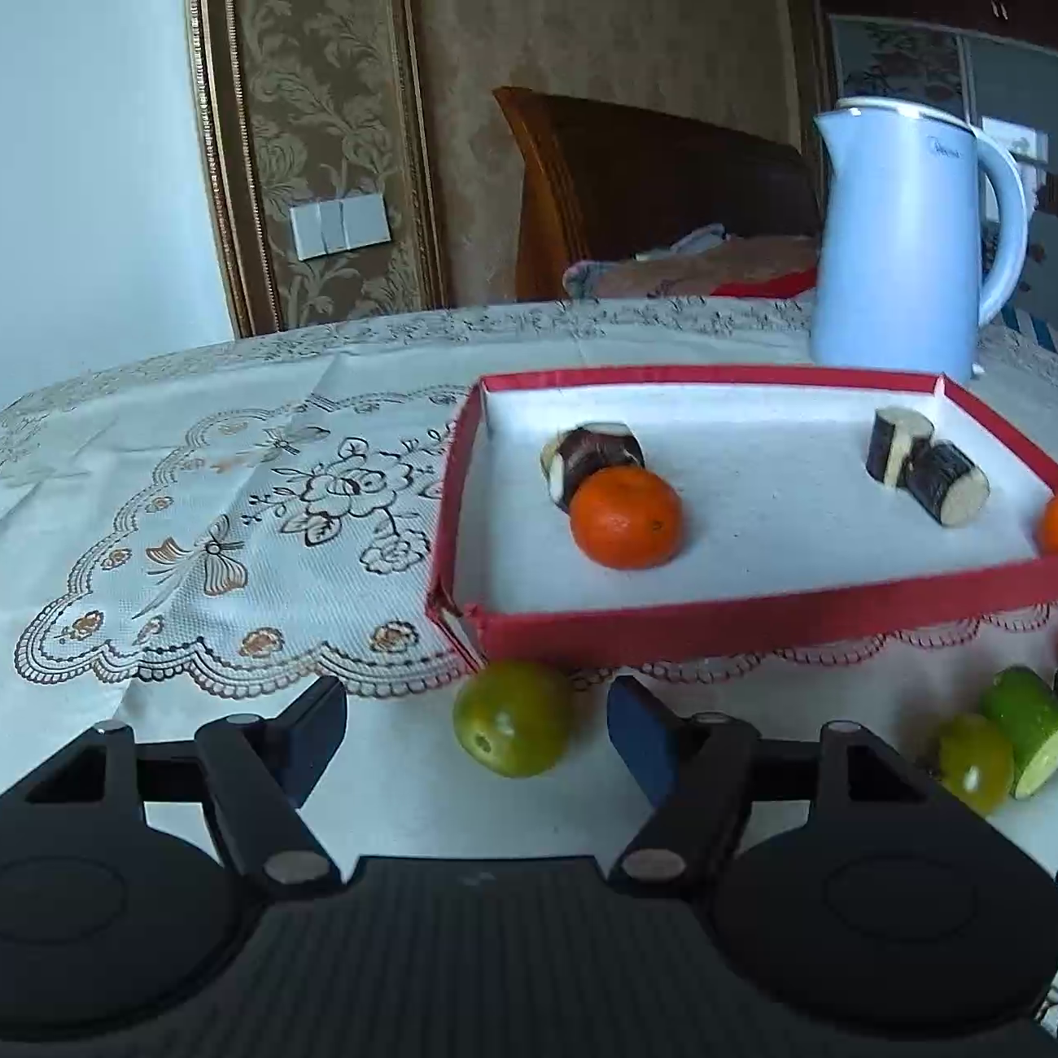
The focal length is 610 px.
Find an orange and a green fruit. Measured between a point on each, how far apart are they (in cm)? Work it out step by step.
Orange: pixel (626, 516), depth ≈ 21.9 cm
Green fruit: pixel (513, 714), depth ≈ 15.4 cm
Offset in the image plane ≈ 7.0 cm
Depth offset = 21.9 - 15.4 = 6.5 cm
Total distance = √(offset in the image plane² + depth offset²) = √(7.0² + 6.5²) = 9.6 cm
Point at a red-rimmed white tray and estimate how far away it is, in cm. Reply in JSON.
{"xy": [797, 553], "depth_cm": 23.2}
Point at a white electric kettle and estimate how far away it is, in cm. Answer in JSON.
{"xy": [906, 299], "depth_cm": 34.2}
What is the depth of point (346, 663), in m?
0.21
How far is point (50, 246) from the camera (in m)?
0.66
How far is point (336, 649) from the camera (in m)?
0.21
